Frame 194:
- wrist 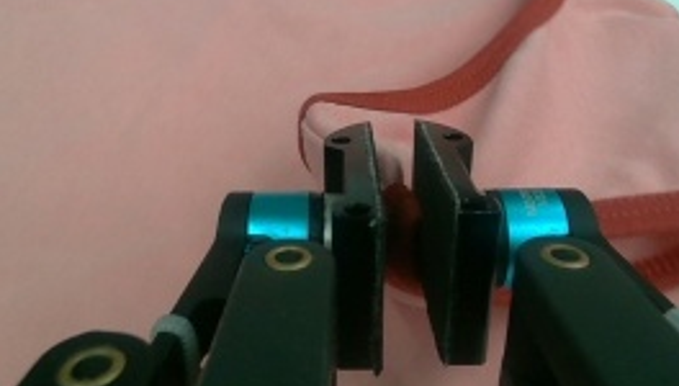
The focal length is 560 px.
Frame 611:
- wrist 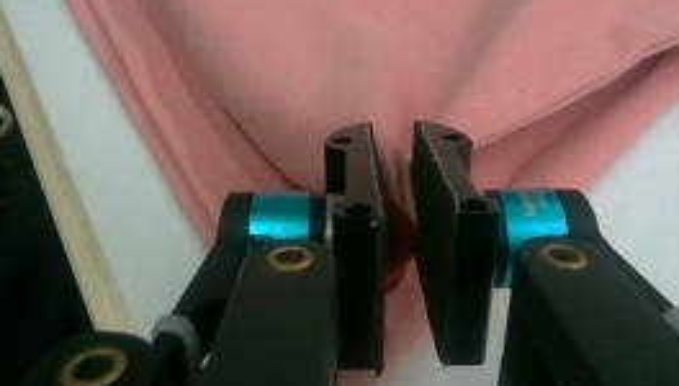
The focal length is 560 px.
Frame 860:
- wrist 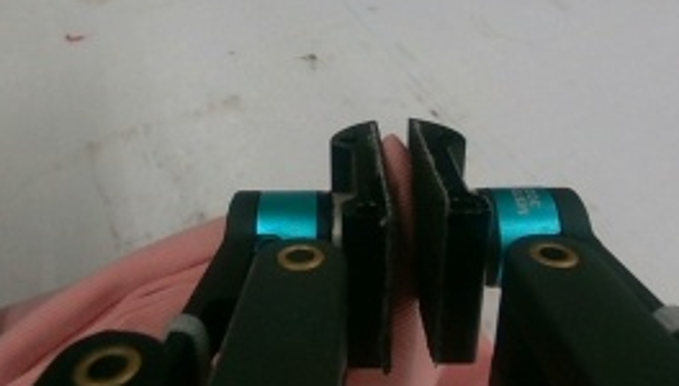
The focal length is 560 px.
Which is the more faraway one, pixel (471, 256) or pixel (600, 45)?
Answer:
pixel (600, 45)
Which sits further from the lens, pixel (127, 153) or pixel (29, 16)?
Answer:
pixel (29, 16)
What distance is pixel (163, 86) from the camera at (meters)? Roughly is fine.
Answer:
0.29 metres
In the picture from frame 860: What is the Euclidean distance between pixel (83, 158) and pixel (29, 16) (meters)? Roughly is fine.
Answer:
0.13 metres
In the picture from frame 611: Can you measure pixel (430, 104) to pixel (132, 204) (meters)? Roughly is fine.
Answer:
0.08 metres
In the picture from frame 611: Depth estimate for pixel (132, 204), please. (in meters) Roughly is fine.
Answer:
0.14 metres
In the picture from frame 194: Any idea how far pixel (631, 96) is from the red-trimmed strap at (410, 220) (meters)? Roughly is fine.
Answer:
0.11 metres
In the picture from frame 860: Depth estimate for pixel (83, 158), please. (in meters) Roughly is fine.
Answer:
0.25 metres
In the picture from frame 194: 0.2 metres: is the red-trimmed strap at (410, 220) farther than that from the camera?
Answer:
no
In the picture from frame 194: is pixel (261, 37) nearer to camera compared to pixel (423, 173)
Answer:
no
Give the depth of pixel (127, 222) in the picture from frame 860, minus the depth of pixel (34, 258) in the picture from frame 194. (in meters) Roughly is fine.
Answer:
0.08 metres
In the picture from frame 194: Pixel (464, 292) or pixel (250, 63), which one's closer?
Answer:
pixel (464, 292)
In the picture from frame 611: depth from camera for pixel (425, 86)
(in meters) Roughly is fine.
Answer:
0.15 metres
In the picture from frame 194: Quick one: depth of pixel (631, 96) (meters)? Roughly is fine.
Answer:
0.17 metres
